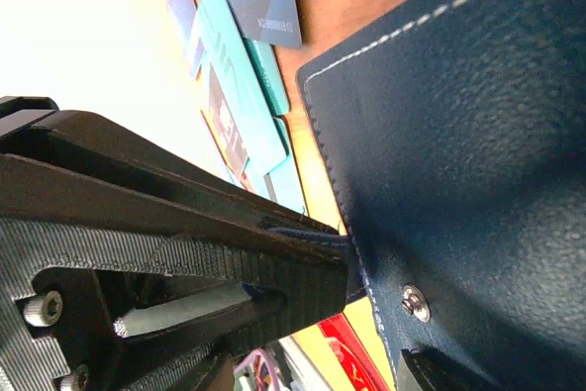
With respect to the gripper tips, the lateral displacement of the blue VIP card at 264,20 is 0.018m to the left.
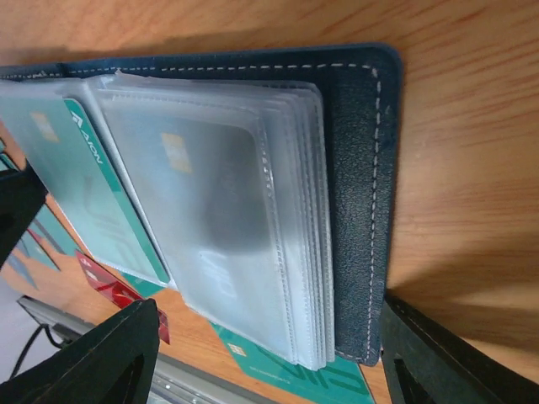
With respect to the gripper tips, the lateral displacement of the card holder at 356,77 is 0.016m to the right.
